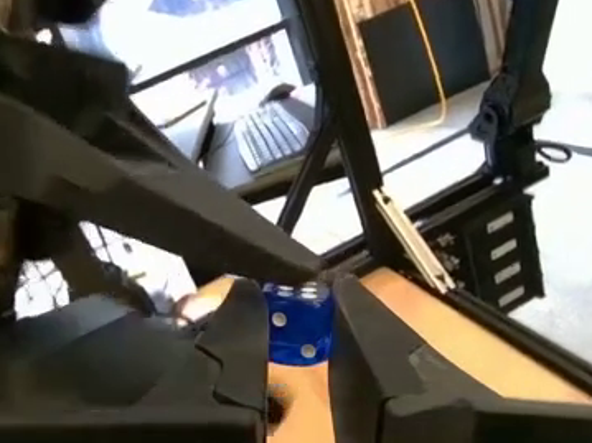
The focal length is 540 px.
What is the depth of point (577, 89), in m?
2.988
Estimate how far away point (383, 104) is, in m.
3.732
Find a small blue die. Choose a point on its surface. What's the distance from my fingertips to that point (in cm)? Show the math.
Where the fingertips would meet: pixel (275, 305), depth ≈ 11.0 cm
Small blue die: pixel (299, 303), depth ≈ 9.4 cm
Forward = object depth - fingertip depth = 9.4 - 11.0 = -1.6 cm
Right of the fingertips ≈ 0.3 cm
Down from the fingertips ≈ -0.3 cm
Total distance = √(forward² + right² + down²) = √((-1.6)² + 0.3² + (-0.3)²) = 1.7 cm
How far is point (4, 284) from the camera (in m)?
0.124
